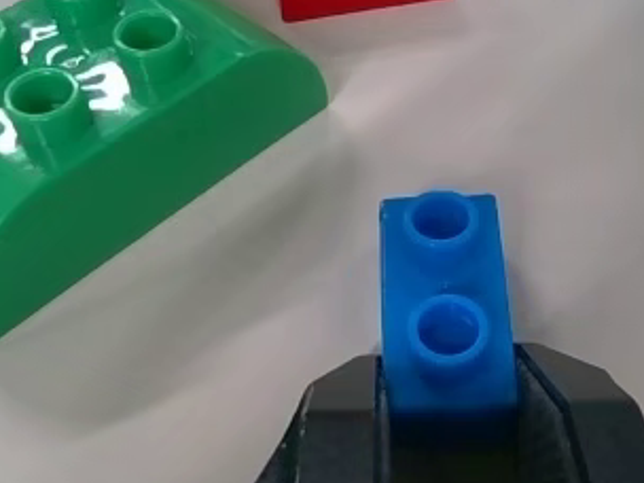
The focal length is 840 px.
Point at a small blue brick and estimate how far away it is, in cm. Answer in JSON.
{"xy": [445, 291], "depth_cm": 9.6}
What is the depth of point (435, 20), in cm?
14.5
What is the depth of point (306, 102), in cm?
12.9
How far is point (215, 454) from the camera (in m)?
0.104
